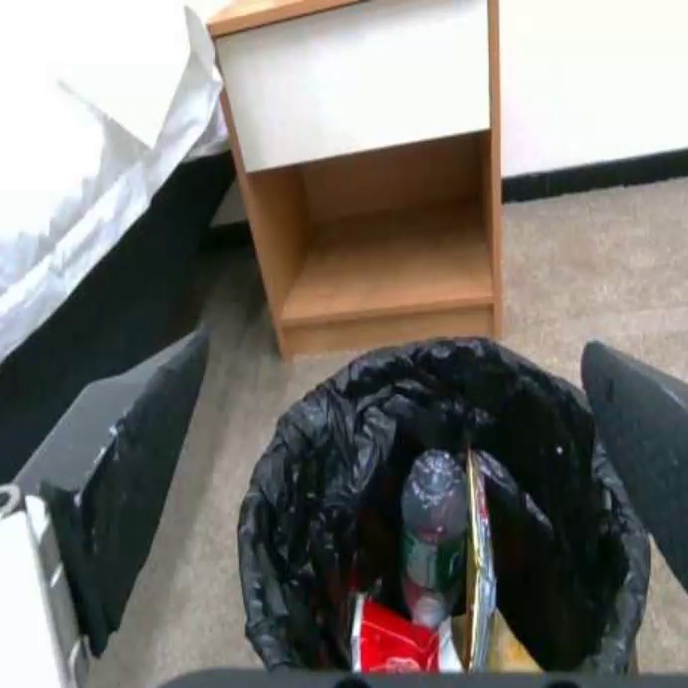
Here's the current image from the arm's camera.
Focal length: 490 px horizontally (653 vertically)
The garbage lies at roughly 16.5 inches from the camera.
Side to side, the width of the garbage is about 2.2 inches.
